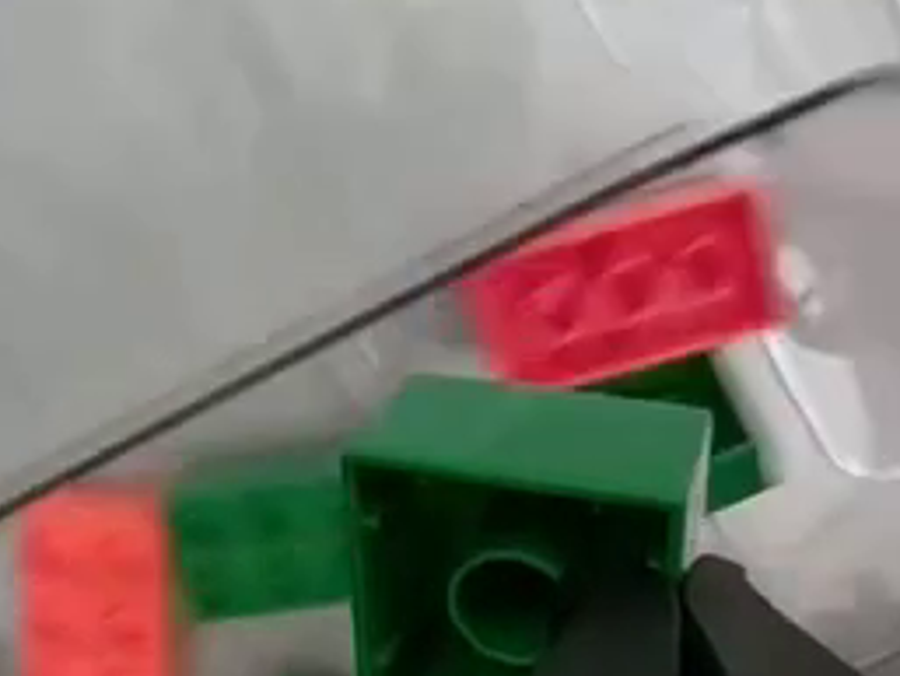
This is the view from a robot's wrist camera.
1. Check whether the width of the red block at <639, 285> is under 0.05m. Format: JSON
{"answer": true}
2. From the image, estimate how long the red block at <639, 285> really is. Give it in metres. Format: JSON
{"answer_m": 0.066}
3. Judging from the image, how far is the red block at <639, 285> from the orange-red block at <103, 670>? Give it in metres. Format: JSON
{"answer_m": 0.149}
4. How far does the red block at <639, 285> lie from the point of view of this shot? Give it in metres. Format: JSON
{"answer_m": 0.247}
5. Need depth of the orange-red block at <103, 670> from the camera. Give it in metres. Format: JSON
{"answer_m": 0.258}
